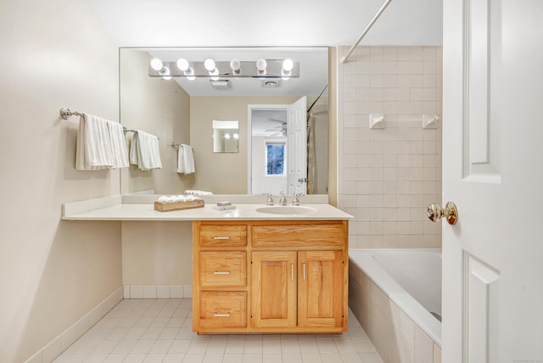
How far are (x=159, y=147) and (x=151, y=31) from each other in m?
0.89

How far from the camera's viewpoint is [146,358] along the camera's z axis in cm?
156

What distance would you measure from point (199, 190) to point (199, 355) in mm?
1210

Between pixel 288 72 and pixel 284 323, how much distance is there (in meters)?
1.87

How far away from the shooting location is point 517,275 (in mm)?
538

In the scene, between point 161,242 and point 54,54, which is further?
point 161,242

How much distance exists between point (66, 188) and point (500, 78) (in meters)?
2.10

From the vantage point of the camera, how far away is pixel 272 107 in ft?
7.39

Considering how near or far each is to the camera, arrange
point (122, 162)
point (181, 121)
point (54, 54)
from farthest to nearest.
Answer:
point (181, 121) → point (122, 162) → point (54, 54)

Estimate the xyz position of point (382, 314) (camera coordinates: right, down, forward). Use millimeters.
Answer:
(654, 782, 1577)

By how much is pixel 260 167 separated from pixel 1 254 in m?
1.63

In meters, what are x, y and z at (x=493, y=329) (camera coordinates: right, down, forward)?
(0.50, 0.34, 0.61)

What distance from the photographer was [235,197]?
2.29 m

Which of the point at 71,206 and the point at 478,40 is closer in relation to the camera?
the point at 478,40

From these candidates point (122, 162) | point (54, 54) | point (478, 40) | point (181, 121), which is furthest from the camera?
point (181, 121)

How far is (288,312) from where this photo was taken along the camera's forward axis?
5.49ft

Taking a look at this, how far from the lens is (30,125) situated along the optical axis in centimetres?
140

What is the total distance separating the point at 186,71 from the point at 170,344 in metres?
2.03

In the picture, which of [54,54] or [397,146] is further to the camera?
[397,146]

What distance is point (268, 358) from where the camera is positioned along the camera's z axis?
156 centimetres

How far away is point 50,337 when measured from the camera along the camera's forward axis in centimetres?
153

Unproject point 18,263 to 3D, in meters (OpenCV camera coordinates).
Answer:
(-1.26, 0.41, 1.33)

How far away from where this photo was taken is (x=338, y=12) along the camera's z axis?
1.86 metres
